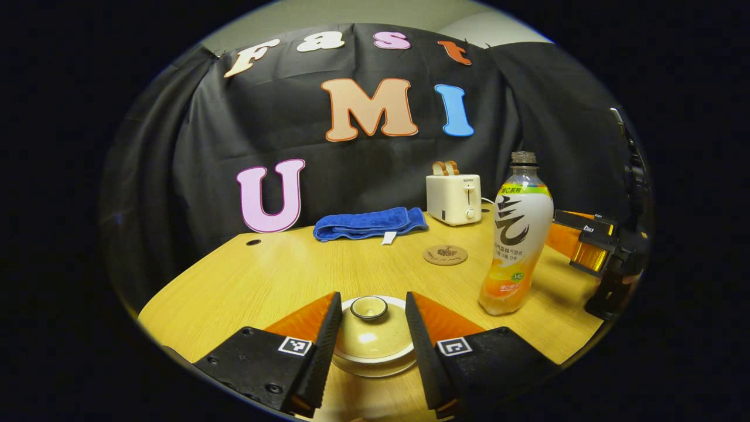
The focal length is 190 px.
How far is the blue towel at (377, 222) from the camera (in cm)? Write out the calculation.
Real size: about 38.1 cm
Edge pixels: (313, 231), (424, 217)
Size in the image = sqrt((424 - 313)^2 + (231 - 217)^2) = 112 px
Depth = focal length * real size / size in the image = 190 * 38.1 / 112 = 64.6 cm
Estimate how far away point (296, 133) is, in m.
0.691
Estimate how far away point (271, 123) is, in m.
0.660
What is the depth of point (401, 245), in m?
0.472
